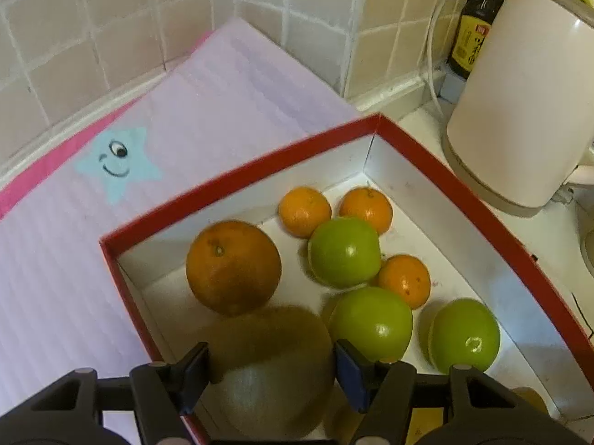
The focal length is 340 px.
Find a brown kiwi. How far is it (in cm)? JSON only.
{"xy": [271, 371], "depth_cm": 11.9}
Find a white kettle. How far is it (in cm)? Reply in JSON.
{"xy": [540, 98], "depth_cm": 20.3}
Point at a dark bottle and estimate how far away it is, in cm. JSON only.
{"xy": [475, 29], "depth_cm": 30.4}
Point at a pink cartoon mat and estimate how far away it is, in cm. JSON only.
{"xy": [43, 266], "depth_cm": 23.3}
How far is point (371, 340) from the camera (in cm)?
17.9
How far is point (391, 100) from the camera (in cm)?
33.2
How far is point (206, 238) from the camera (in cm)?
19.3
